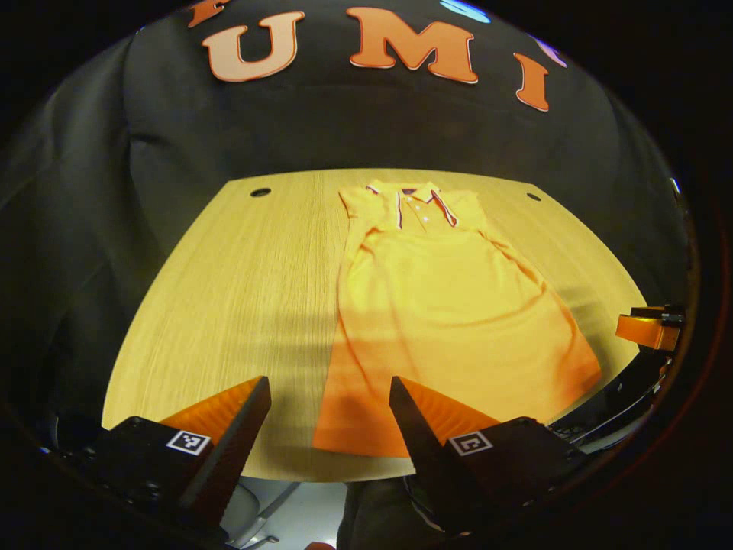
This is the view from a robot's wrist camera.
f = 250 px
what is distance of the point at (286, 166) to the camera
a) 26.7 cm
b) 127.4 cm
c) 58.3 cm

c

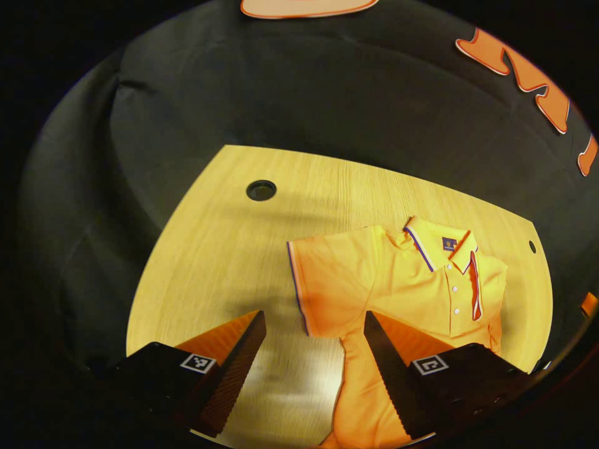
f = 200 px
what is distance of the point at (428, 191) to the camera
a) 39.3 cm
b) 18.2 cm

a

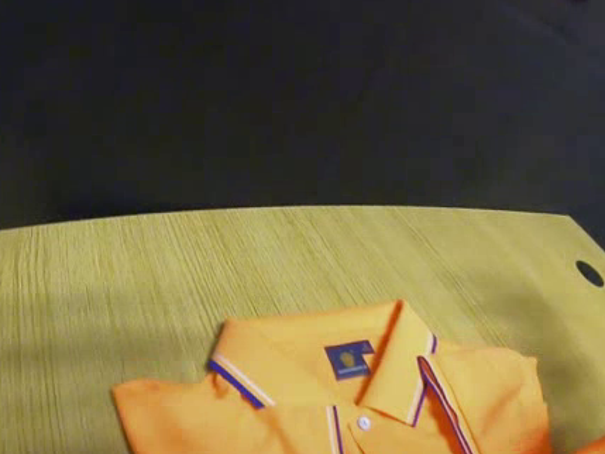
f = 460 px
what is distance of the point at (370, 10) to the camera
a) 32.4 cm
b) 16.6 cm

a

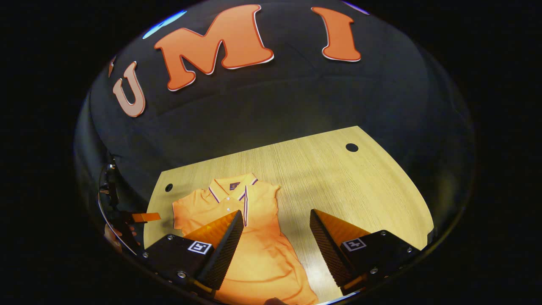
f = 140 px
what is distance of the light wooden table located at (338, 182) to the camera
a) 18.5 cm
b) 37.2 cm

b

